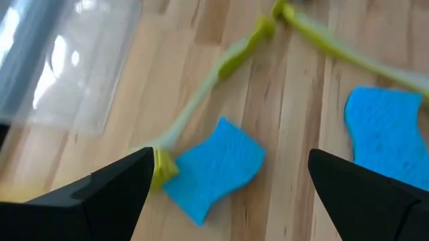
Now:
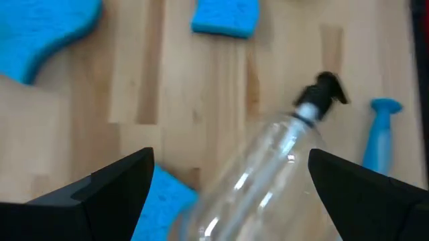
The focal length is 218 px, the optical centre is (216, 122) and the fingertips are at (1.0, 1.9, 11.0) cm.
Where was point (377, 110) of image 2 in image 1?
out of view
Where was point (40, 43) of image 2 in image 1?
[218, 192]
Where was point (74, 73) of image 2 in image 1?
[234, 217]
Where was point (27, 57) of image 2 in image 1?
[207, 204]
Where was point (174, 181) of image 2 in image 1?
out of view
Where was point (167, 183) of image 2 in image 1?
out of view
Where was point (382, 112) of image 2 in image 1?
out of view
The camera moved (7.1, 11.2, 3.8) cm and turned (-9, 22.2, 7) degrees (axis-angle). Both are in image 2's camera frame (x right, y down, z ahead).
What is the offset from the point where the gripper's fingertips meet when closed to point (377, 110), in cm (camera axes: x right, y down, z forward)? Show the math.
Same point in image 1: out of view, so can't triangulate
Depth ≈ 24.9 cm
Right of the camera ≈ 18.7 cm
Down from the camera ≈ -1.4 cm
Offset = (right, down, depth) - fingertips = (18.7, -1.4, 24.9) - (1.0, 1.9, 11.0) = (17.7, -3.3, 13.9) cm
Would closing now pinch that exact spot? no
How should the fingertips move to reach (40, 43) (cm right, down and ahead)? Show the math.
Same point in image 1: (218, 192)
Lens distortion: small
Corrected for the turn = (218, 192) rotated by (9, -22.2, -7) degrees = (138, 163)
Disparity in y = 163 - 43 = 120 px
Pixels from centre = 163 - 122 = 41 px
Depth = (focal length × move down - pixels from centre × move ahead) / disparity = (218 × 11.2 - 41 × 3.8) / 120 = (2441.6 - 155.8) / 120 = 2285.8 / 120 = 19.0 cm
Right of the camera ≈ -15.5 cm
Down from the camera ≈ -7.0 cm
Offset = (right, down, depth) - fingertips = (-15.5, -7.0, 19.0) - (1.0, 1.9, 11.0) = (-16.5, -8.9, 8.0) cm
Would closing now pinch that exact spot? no
